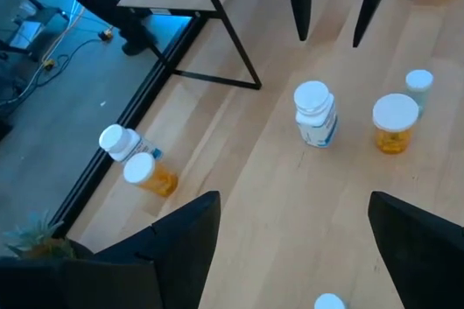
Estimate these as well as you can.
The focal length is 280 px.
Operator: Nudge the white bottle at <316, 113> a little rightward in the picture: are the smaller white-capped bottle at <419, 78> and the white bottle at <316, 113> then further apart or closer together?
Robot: closer together
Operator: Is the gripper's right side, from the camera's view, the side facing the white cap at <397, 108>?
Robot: yes
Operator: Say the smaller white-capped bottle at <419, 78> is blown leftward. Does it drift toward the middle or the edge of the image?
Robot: the middle
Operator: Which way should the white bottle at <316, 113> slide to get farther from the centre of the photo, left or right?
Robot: right
